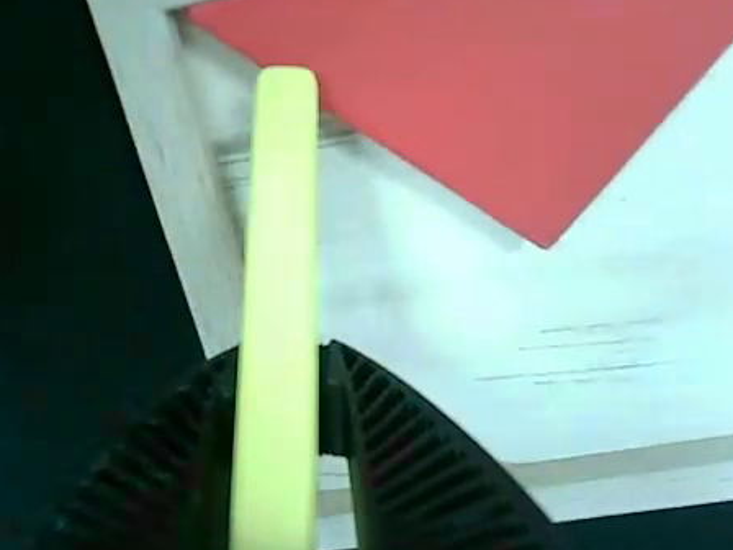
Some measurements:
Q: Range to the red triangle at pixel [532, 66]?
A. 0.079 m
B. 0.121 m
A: B
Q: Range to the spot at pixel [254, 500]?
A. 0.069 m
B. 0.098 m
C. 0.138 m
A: B
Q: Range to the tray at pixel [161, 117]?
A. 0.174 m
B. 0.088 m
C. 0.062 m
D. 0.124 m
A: D
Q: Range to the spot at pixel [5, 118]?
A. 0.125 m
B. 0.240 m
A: A
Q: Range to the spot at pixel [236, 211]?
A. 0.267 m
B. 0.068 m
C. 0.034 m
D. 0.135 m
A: D
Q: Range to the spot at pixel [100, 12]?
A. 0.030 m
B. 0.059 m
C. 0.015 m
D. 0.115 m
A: D
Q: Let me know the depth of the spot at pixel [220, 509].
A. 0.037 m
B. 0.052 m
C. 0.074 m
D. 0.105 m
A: D
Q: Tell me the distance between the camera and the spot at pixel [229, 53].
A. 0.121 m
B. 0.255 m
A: A
